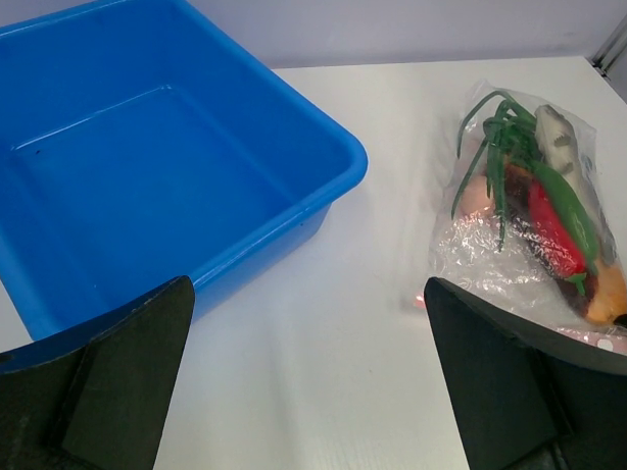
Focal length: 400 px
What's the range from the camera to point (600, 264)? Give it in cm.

44.1 cm or so.

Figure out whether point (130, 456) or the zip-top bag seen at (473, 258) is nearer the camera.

Point (130, 456) is closer to the camera.

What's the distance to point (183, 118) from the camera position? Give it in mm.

Roughly 550 mm.

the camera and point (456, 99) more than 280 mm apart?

Yes.

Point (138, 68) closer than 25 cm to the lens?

No.

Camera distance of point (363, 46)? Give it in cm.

Looks like 63.8 cm.

